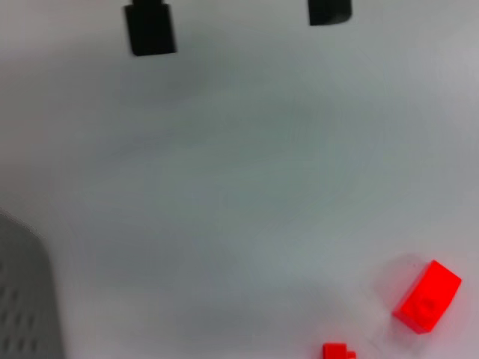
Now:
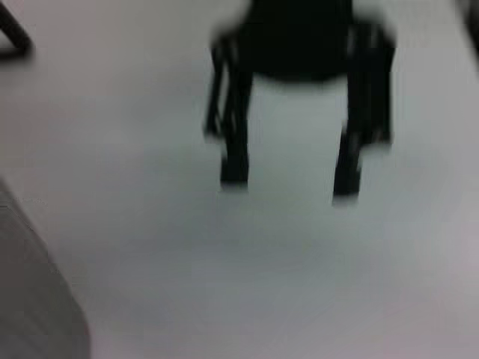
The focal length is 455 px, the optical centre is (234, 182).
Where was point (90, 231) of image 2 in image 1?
[43, 153]
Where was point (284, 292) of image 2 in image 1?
[283, 178]
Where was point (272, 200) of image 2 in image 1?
[251, 72]
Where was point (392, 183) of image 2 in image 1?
[399, 19]
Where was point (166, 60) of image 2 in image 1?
out of view
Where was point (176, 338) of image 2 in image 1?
[165, 254]
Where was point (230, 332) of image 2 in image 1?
[226, 235]
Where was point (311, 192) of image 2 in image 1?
[299, 53]
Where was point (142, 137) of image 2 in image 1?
[82, 30]
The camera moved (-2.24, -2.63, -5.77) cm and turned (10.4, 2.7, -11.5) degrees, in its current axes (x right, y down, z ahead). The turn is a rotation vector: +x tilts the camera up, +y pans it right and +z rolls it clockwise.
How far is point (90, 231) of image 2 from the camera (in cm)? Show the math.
In image 1: (43, 153)
Lens distortion: small
Corrected for the turn = (43, 153) rotated by (-10.4, -2.7, 11.5) degrees = (19, 195)
Disparity in x = 19 − 90 = -71 px
Pixels from centre = 19 − 234 = -215 px
Depth = (focal length × move right − pixels from centre × move ahead) ÷ disparity = (455 × (-2.24) − (-215) × (-5.77)) ÷ (-71) = (-1019.2 − 1240.55) ÷ (-71) = -2259.75 ÷ (-71) = 31.8 cm
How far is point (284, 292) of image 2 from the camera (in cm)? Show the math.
In image 1: (283, 178)
Lens distortion: small
Corrected for the turn = (283, 178) rotated by (-10.4, -2.7, 11.5) degrees = (254, 269)
Disparity in x = 254 − 284 = -30 px
Pixels from centre = 254 − 234 = 20 px
Depth = (focal length × move right − pixels from centre × move ahead) ÷ disparity = (455 × (-2.24) − 20 × (-5.77)) ÷ (-30) = (-1019.2 − (-115.4)) ÷ (-30) = -903.8 ÷ (-30) = 30.1 cm
